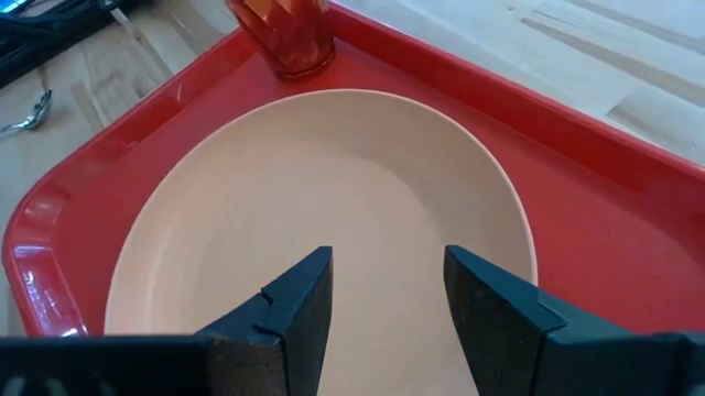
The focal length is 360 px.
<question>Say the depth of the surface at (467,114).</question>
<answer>It's 27.6cm away.</answer>
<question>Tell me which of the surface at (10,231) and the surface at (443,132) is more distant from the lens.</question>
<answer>Looks like the surface at (10,231).</answer>
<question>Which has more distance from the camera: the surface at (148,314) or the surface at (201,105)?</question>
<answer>The surface at (201,105) is more distant.</answer>
